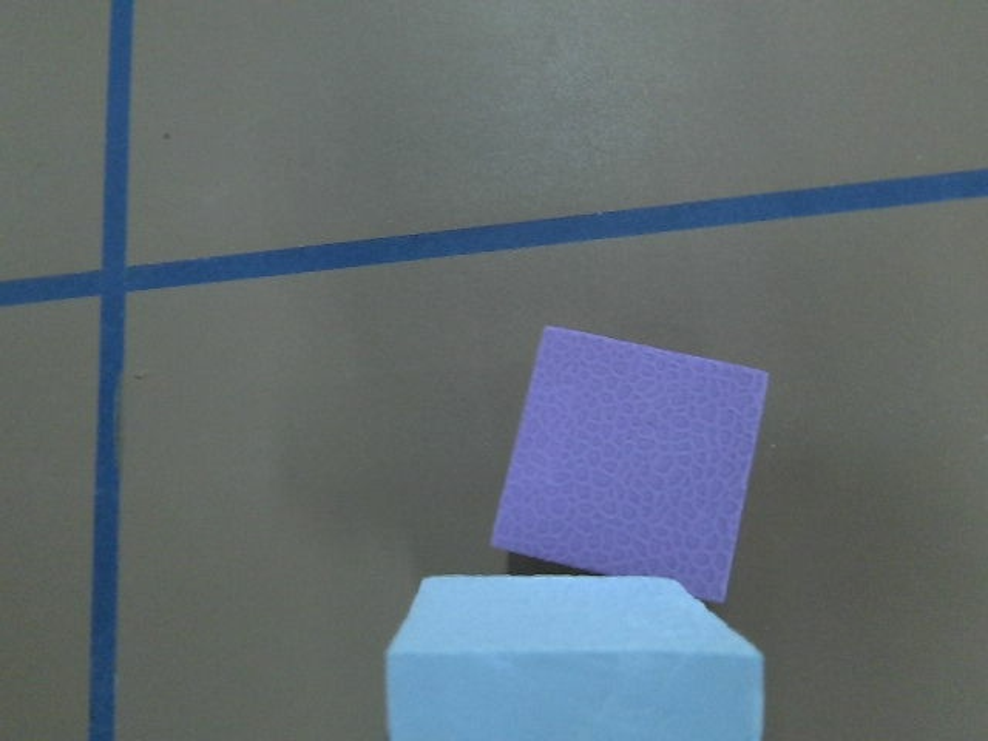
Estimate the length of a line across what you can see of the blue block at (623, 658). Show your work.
Real size ≈ 5.8 cm
Endpoints: (386, 658), (763, 658)
Apparent size = 763 - 386 = 377 px
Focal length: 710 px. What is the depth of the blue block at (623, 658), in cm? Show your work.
Depth = focal length × real size / apparent size = 710 × 5.8 / 377 = 10.9 cm
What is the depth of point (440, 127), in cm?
27.3
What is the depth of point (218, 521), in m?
0.257
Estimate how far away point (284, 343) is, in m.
0.266
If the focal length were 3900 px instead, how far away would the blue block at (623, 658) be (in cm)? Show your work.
Depth = focal length × real size / apparent size = 3900 × 5.8 / 377 = 60.0 cm
